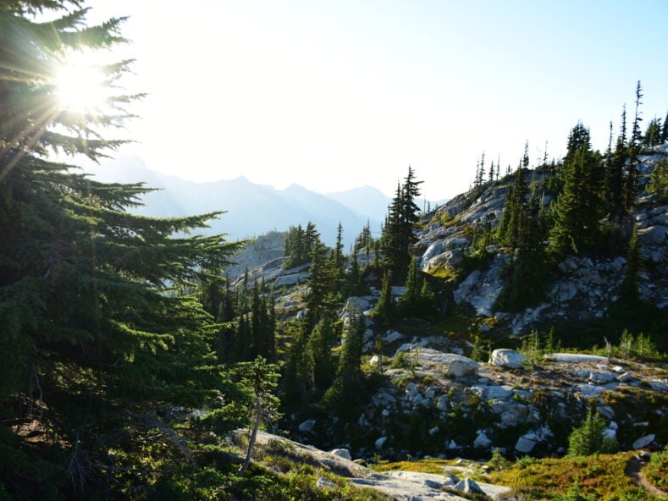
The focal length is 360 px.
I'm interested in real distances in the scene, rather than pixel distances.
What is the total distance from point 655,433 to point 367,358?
2766 cm

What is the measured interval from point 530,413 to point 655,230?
1697 inches

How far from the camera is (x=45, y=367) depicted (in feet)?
27.2

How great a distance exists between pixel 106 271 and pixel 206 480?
210 inches

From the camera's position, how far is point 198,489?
32.6 feet

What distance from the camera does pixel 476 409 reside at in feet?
103

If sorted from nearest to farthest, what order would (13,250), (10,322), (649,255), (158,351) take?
(10,322), (13,250), (158,351), (649,255)

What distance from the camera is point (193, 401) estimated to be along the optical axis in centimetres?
872

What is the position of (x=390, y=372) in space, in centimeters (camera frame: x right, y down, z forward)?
(613, 1332, 3925)

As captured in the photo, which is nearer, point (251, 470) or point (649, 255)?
point (251, 470)

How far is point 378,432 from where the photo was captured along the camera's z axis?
108 feet

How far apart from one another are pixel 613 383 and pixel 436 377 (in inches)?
576

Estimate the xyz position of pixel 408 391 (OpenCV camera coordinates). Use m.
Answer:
(7.17, 13.65, 34.97)

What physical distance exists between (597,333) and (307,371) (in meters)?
35.2

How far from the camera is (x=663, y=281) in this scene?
48698 mm

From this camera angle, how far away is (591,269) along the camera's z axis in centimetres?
5248

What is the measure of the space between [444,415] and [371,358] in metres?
15.2

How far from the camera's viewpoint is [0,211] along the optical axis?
724 centimetres

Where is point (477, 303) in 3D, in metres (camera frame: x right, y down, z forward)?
(22.20, 8.20, 56.26)

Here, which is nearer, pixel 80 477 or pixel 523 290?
pixel 80 477

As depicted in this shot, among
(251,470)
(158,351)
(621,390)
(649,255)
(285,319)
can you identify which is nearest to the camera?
(158,351)

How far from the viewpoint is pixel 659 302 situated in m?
45.5

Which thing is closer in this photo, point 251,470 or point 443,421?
point 251,470
